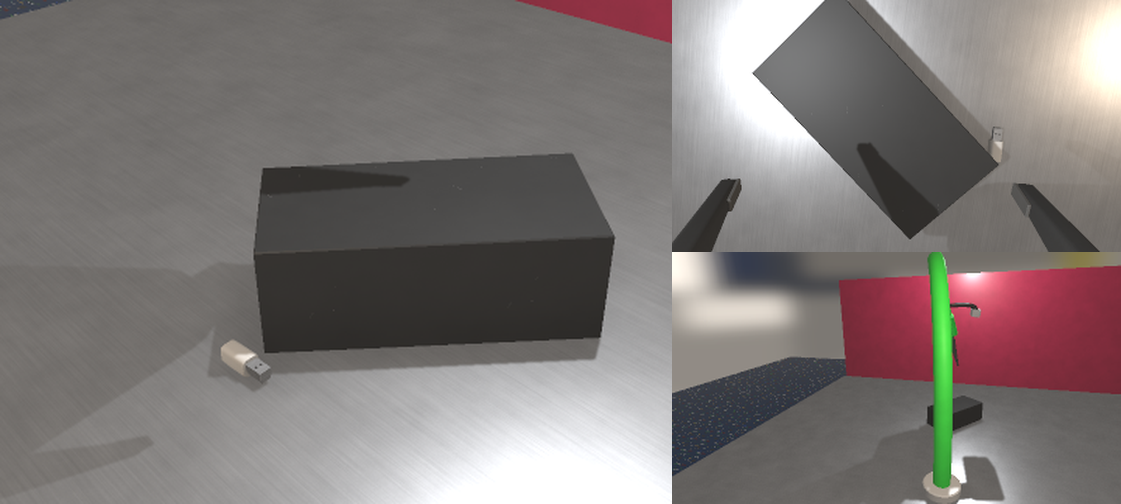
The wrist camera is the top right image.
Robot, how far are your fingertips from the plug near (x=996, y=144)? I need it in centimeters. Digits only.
24.9
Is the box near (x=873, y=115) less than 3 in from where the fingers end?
No.
